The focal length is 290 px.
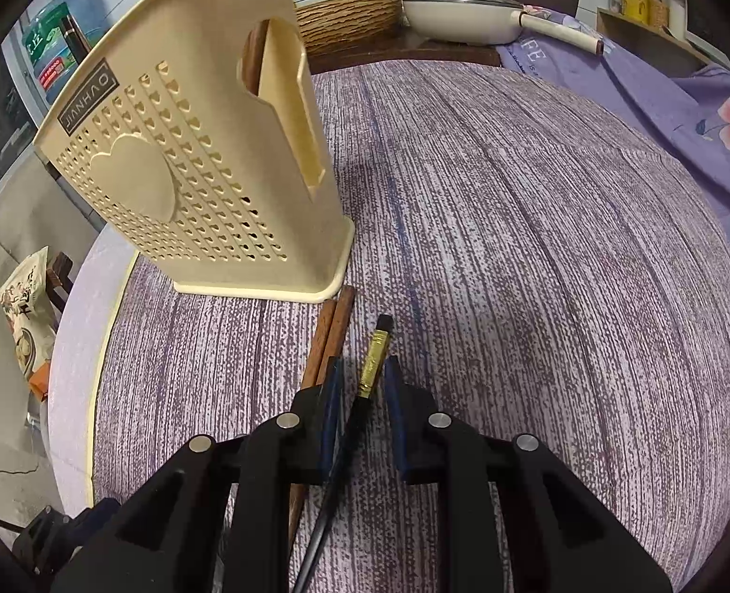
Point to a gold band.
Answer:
(375,363)

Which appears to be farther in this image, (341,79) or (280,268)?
(341,79)

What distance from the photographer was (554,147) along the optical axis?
0.622 feet

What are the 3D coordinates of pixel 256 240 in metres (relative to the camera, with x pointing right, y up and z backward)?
(-0.047, 0.024, -0.118)

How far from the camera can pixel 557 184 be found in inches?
6.70

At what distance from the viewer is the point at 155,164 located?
0.078m

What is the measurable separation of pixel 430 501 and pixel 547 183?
21.3 centimetres

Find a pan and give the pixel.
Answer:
(465,13)

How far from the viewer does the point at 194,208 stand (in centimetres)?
10.2

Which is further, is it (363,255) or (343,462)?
(363,255)

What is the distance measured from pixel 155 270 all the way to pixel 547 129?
0.385 metres

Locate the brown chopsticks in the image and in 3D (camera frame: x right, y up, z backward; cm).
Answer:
[327, 343], at (-1.8, -2.3, -13.8)

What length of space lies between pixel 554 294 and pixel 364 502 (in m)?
0.137

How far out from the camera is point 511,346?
0.124 m

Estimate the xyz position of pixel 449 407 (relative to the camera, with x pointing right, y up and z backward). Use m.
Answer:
(0.036, -0.048, -0.117)

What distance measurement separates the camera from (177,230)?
11.7cm

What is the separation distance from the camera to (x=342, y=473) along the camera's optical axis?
11.0 cm

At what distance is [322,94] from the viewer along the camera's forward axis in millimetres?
324

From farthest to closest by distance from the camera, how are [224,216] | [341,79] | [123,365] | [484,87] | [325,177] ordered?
[341,79]
[484,87]
[123,365]
[325,177]
[224,216]
